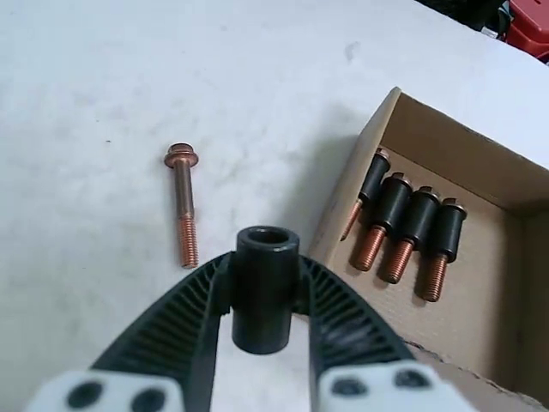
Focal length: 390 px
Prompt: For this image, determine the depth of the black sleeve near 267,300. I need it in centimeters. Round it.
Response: 12

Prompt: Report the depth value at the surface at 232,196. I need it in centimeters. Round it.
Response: 24

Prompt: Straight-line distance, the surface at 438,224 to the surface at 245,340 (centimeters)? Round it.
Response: 17

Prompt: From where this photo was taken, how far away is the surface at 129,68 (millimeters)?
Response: 266

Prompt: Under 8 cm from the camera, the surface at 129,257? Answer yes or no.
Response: No.

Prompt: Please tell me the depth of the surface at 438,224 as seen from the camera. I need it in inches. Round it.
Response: 10

